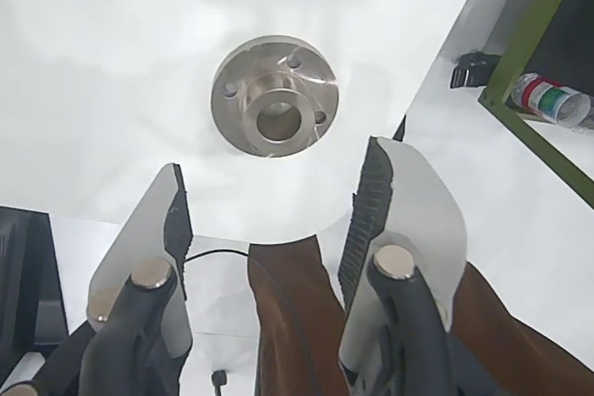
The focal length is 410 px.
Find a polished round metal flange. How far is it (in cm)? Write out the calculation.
Pixel: (274, 91)
Edge pixels: (211, 96), (338, 96)
Apparent span = 338 − 211 = 127 px
Actual span ≈ 5.4 cm
Distance from the camera = focal length × actual span / apparent span = 410 × 5.4 / 127 = 17.4 cm
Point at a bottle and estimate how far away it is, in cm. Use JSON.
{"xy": [565, 106], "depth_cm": 67.9}
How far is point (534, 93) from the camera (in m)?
0.729
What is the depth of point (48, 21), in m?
0.154
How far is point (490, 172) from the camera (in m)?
1.067
